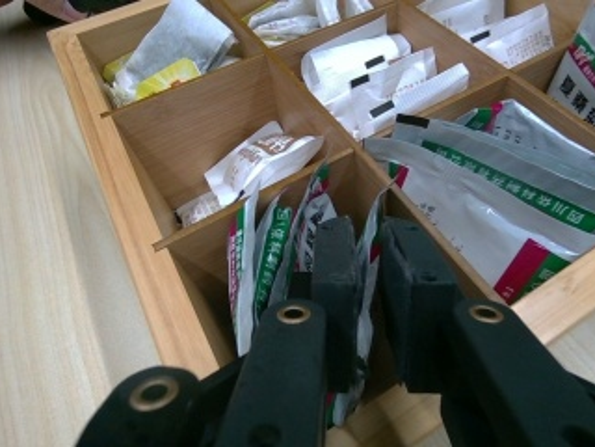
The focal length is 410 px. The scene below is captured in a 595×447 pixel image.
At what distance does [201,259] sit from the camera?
13.4 centimetres

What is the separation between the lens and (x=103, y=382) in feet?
0.583

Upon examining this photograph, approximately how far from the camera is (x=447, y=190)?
129 millimetres

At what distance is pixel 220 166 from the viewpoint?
0.651 feet

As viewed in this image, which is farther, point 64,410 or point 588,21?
point 64,410

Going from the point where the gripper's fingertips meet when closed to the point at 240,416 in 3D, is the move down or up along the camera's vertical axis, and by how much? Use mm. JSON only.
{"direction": "down", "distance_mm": 17}

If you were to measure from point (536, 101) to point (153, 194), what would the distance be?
5.83 inches

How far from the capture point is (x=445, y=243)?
0.307 feet

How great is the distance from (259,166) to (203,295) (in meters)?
0.051

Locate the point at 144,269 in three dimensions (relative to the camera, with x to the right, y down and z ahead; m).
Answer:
(-0.043, 0.013, 0.118)

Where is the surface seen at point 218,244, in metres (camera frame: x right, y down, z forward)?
(-0.025, 0.007, 0.133)

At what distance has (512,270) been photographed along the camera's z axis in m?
0.119

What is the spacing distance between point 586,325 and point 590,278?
0.084 m

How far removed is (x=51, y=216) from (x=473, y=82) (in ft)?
0.746

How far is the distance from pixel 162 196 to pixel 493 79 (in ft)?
0.504

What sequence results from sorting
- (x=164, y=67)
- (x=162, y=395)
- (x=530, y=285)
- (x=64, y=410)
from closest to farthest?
(x=162, y=395)
(x=530, y=285)
(x=64, y=410)
(x=164, y=67)

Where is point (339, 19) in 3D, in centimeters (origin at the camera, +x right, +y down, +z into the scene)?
(2.1, -10.1, 19.8)

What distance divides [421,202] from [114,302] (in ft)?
0.493

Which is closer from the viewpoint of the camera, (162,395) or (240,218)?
(162,395)

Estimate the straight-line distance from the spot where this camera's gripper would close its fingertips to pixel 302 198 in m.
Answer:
0.029

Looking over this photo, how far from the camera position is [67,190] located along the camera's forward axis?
0.800 ft

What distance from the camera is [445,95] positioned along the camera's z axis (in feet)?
0.493

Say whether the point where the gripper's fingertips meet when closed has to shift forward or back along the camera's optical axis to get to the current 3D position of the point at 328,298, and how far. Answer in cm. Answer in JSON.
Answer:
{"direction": "back", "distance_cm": 3.7}

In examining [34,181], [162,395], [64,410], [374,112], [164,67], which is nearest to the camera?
[162,395]

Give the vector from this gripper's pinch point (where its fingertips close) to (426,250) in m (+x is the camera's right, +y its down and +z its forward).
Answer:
(0.008, -0.001, -0.033)

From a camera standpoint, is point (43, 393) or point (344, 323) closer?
point (344, 323)

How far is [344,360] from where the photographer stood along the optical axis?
0.244 feet
